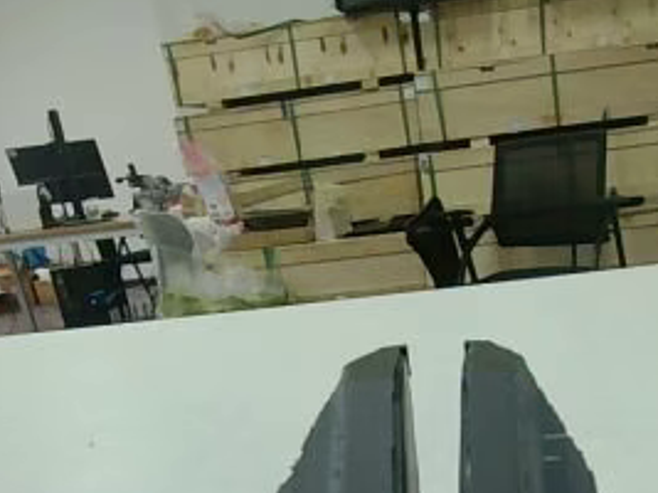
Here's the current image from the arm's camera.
Q: Please report the distance between the lens and the point at (513, 230).
A: 2.56 m
Q: How far into the scene is the point at (45, 476), counting from the camera?
A: 0.37 m
Q: am i right that the point at (57, 92) is further from camera than the point at (533, 178)
True or false?
A: true
